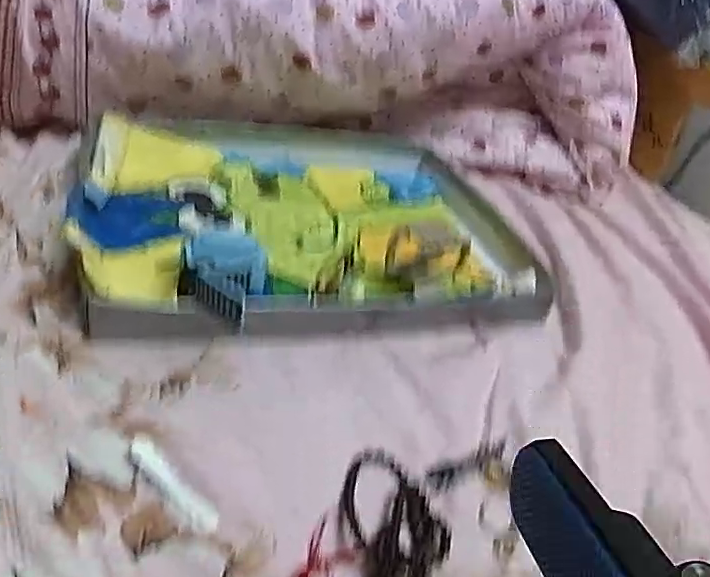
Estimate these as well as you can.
(1) Determine the distance from point (577, 223) to point (321, 514). In cm, please.
Solution: 46.5
(2) please estimate depth for point (215, 134)
In cm, please.
Solution: 53.9
(3) Find the distance between point (706, 456) and the camera. In cm, please.
Solution: 37.3
(4) Could you tell me how far apart point (124, 167) and point (706, 456) really are in cm?
Solution: 51.2
(5) How far from the camera would you say point (124, 167) is in cm?
Solution: 48.9
(6) Figure out whether point (593, 566) or point (577, 223) is nearer the camera.
Solution: point (593, 566)
(7) How far is point (400, 285) from where the picture was taken in cm?
Solution: 45.4
(8) From the camera, how far is point (321, 514) in cm?
Solution: 27.9
